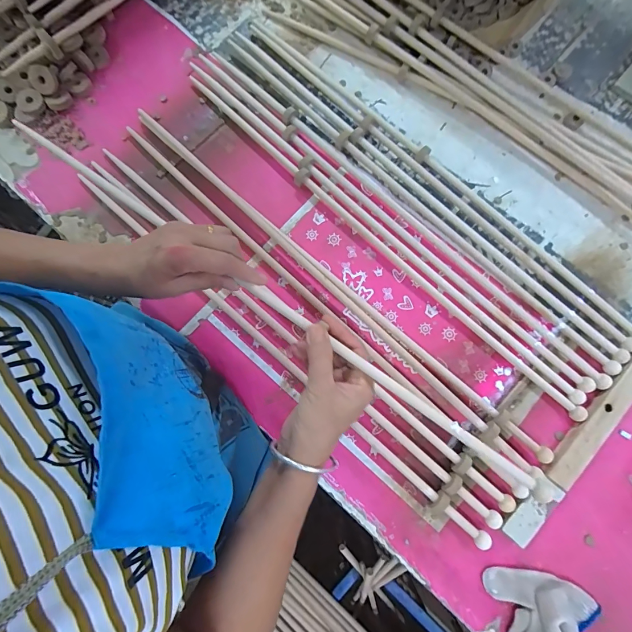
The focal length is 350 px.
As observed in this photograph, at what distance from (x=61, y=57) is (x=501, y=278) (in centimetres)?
69.5

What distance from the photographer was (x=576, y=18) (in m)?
0.534

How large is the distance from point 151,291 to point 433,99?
48.1 cm

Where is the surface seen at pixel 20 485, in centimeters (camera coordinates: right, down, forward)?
(-15.2, 8.7, 17.9)

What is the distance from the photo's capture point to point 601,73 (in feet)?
1.689

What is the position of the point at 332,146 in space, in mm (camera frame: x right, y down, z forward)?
(24, -246, 502)

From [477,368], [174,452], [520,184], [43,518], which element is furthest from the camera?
[520,184]

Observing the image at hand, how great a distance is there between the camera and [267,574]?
312mm

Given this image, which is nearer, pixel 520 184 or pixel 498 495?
pixel 498 495

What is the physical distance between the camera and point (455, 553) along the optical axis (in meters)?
0.403

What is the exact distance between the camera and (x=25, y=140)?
1.673 ft

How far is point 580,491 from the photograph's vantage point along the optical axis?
42.3 cm

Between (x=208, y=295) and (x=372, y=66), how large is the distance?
1.369ft

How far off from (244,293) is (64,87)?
42.8cm

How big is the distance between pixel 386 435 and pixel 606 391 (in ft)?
0.892

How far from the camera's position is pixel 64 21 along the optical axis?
0.501m

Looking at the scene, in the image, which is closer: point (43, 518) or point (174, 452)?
point (43, 518)

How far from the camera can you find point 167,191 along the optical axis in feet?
1.630

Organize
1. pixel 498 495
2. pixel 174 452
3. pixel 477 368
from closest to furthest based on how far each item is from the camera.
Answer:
1. pixel 174 452
2. pixel 498 495
3. pixel 477 368

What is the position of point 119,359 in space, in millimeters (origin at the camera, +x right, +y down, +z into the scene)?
(-136, 30, 239)

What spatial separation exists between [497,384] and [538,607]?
0.237 meters

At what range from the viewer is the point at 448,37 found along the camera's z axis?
0.507m
